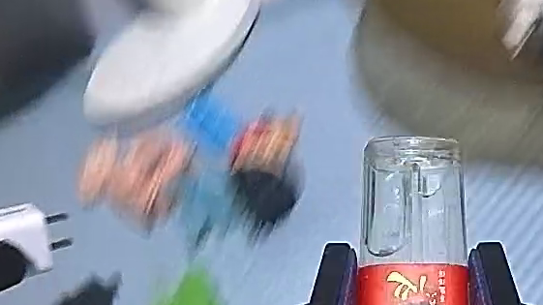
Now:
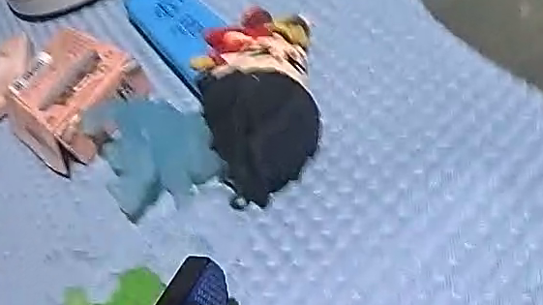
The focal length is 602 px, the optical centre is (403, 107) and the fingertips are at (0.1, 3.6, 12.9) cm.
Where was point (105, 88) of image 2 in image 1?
[174, 168]
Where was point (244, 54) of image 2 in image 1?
[256, 143]
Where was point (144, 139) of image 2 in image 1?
[198, 199]
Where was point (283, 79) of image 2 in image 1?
[276, 156]
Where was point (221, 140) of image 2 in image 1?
[242, 199]
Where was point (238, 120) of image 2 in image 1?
[252, 185]
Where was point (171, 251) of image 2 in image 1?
[214, 267]
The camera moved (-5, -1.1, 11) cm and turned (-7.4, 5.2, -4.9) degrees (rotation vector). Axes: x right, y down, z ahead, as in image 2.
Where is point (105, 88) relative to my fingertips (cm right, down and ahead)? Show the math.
Match in image 1: (174, 168)
Lens distortion: too large to triangulate
Depth ≈ 18.9 cm
Right of the camera ≈ -10.3 cm
Down from the camera ≈ -0.7 cm
Offset = (right, down, depth) - fingertips = (-10.3, -0.7, 18.9) - (0.1, 3.6, 12.9) = (-10.4, -4.3, 6.0) cm
Between the fingers? no
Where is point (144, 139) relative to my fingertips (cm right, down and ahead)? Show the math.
Match in image 1: (198, 199)
Lens distortion: too large to triangulate
Depth ≈ 16.6 cm
Right of the camera ≈ -7.7 cm
Down from the camera ≈ 0.9 cm
Offset = (right, down, depth) - fingertips = (-7.7, 0.9, 16.6) - (0.1, 3.6, 12.9) = (-7.8, -2.7, 3.7) cm
Between the fingers? no
